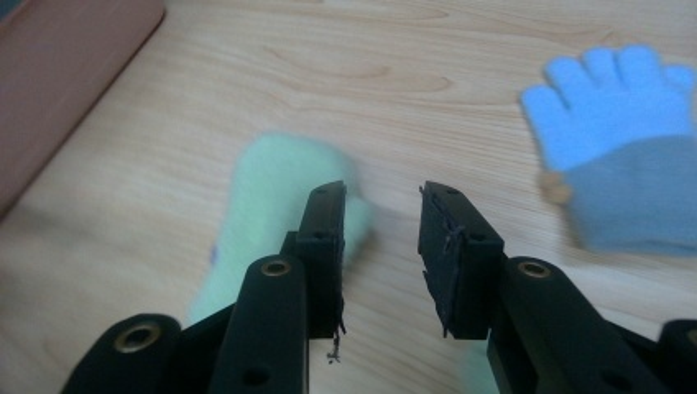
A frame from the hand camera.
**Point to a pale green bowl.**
No pale green bowl in view.

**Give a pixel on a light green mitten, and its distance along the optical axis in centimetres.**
275,204, 18.1 centimeters

